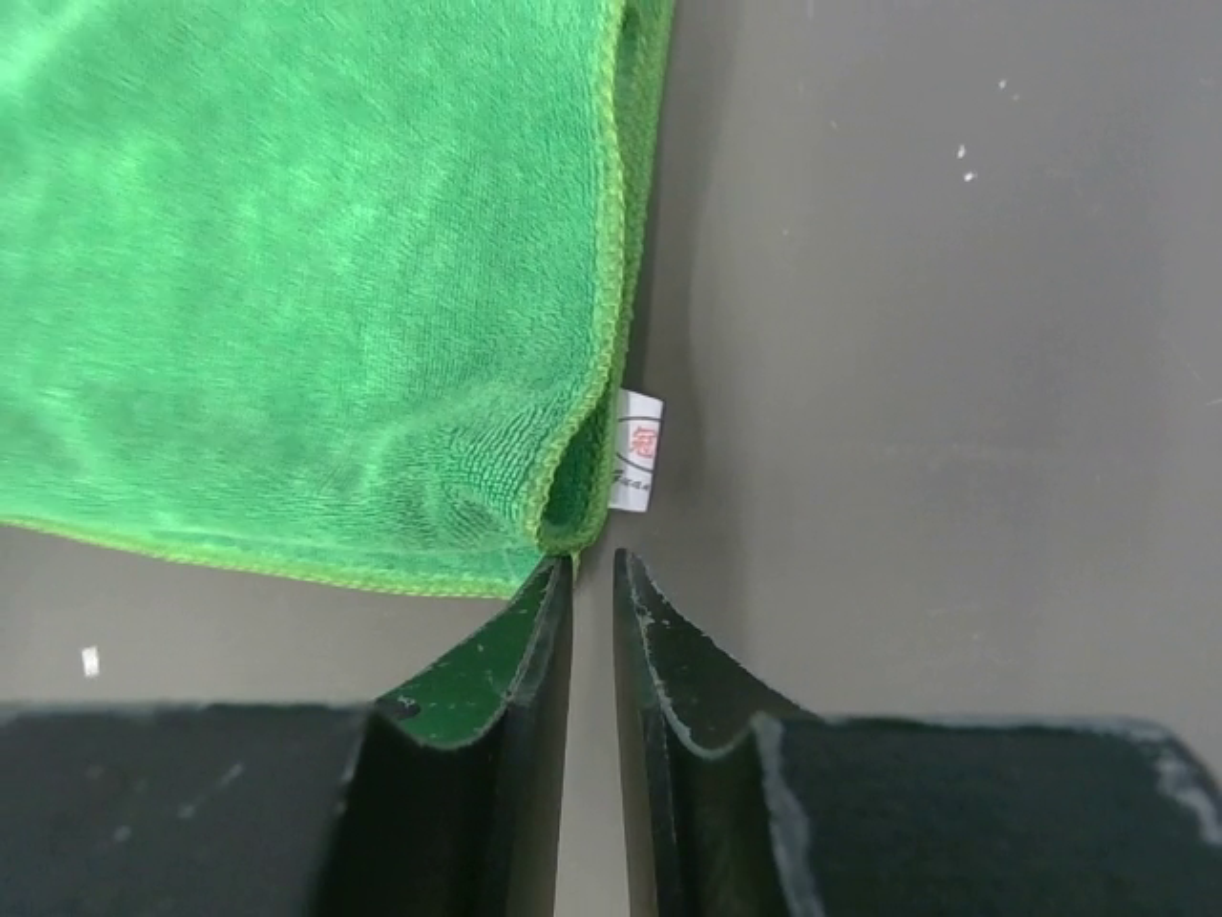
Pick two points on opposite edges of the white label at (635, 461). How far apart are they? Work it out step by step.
Physical size ≈ 2.6 cm
Endpoints: (631, 510), (642, 394)
Apparent size = √((642 − 631)² + (510 − 394)²) = 117 px
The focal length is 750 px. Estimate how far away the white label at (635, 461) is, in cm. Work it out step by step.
Depth = focal length × physical size / apparent size = 750 × 2.6 / 117 = 16.7 cm
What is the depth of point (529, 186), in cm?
16.3
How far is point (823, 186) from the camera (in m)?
0.16
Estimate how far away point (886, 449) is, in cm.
15.5
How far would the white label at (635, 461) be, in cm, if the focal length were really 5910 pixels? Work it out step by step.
Depth = focal length × physical size / apparent size = 5910 × 2.6 / 117 = 131.3 cm
